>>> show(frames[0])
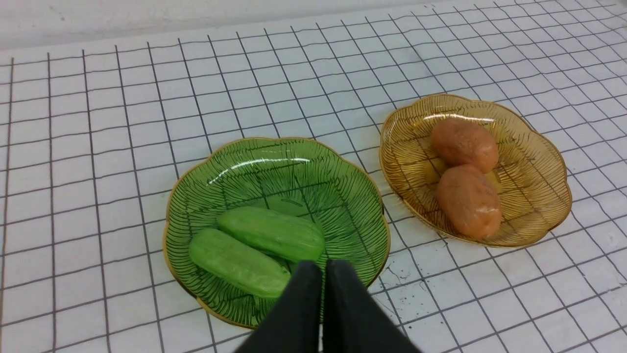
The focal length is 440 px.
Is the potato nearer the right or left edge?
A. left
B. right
B
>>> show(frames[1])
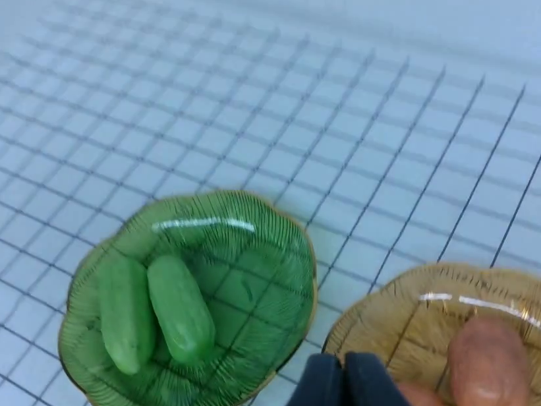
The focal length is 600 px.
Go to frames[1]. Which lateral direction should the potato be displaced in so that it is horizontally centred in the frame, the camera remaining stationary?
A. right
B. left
B
